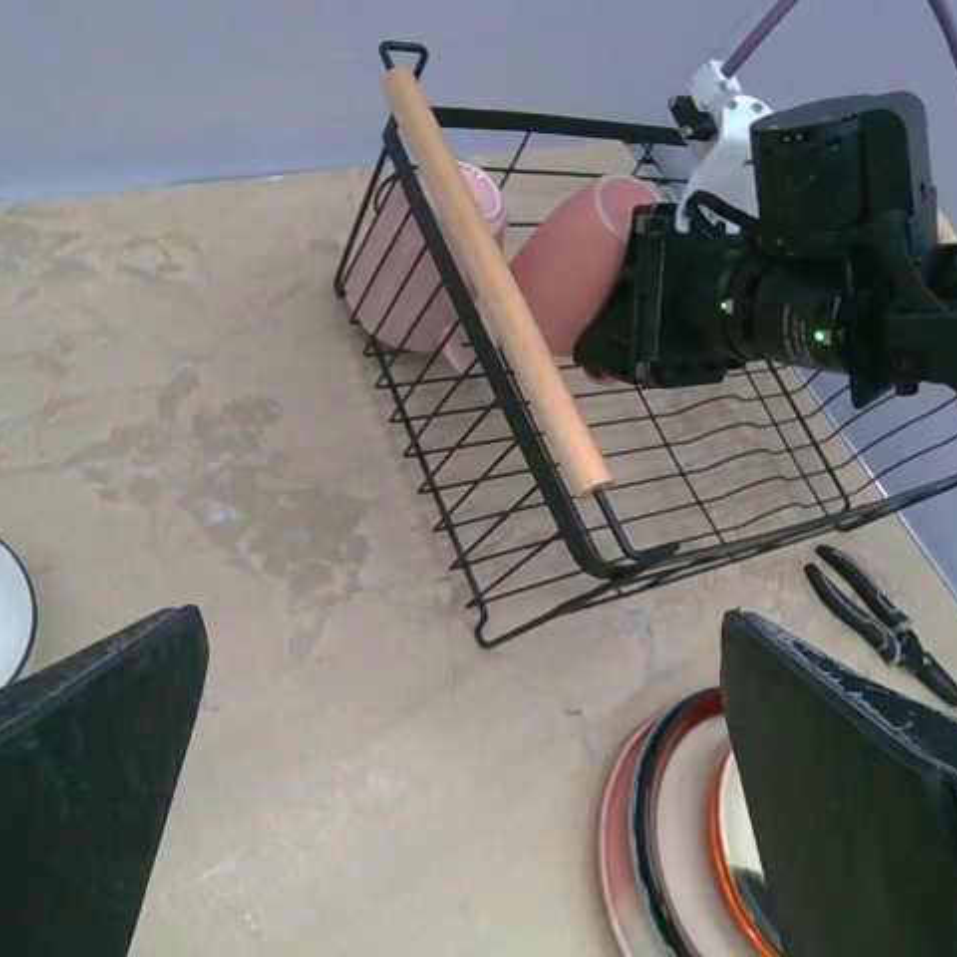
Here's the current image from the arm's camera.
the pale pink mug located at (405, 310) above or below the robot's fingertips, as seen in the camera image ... above
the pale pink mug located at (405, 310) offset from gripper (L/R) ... left 5.5 cm
